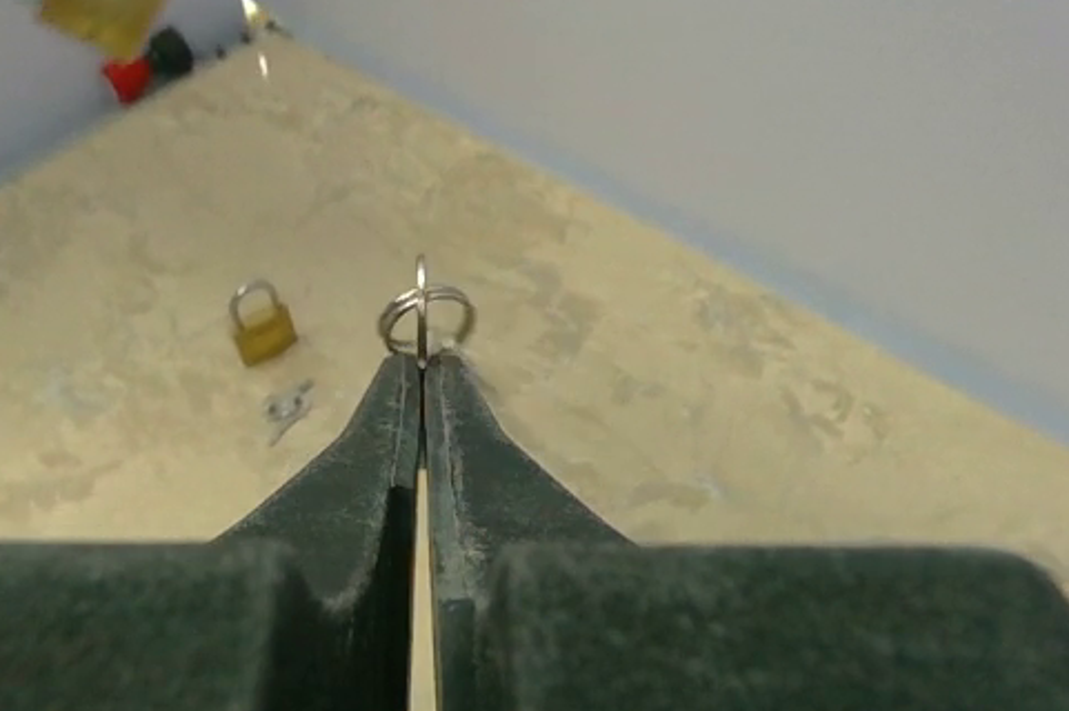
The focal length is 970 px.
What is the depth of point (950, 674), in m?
0.03
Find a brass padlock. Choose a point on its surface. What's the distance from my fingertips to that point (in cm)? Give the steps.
Where the fingertips would meet: pixel (423, 374), depth ≈ 15.0 cm
Brass padlock: pixel (261, 325), depth ≈ 57.6 cm
Forward = object depth − fingertip depth = 57.6 − 15.0 = 42.6 cm
Right of the fingertips ≈ -10.1 cm
Down from the fingertips ≈ 1.5 cm
Total distance = √(forward² + right² + down²) = √(42.6² + (-10.1)² + 1.5²) = 43.8 cm
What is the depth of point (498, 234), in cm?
65.4
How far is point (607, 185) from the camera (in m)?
0.66
